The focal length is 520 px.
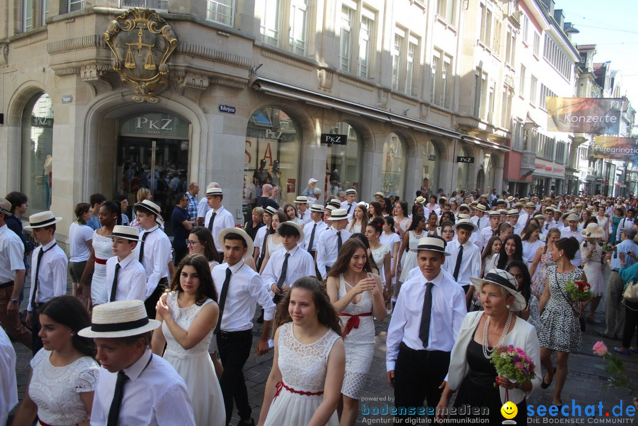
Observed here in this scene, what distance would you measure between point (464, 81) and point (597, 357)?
24.5m

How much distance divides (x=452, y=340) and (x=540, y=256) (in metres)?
4.25

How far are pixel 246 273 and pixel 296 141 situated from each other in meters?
12.7

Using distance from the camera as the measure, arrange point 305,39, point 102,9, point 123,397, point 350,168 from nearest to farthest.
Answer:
point 123,397
point 102,9
point 305,39
point 350,168

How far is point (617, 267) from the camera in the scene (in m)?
9.98

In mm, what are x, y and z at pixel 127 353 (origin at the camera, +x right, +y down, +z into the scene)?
(-976, 717, 2635)

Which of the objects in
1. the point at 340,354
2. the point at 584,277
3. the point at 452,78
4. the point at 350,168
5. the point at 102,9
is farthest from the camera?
the point at 452,78

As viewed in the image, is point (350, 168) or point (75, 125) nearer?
point (75, 125)

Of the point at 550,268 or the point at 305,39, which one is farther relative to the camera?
the point at 305,39

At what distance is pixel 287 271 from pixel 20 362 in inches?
132

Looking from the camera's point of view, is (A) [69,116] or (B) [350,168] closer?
(A) [69,116]

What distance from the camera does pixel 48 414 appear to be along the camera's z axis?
9.71 feet

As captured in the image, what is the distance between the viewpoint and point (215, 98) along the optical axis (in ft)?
43.9

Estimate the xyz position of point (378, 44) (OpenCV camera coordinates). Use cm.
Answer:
(234, -660, 2017)

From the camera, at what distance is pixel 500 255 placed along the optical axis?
23.5ft

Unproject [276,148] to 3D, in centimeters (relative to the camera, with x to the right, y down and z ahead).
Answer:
(-135, -207, 1648)

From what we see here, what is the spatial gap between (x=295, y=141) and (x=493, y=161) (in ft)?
81.9

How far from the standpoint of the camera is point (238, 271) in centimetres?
492

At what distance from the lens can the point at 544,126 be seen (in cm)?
4978

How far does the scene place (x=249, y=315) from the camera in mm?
4852

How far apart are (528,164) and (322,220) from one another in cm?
3650

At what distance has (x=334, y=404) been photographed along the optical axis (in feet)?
10.4

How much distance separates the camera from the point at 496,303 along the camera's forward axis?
3.73 m
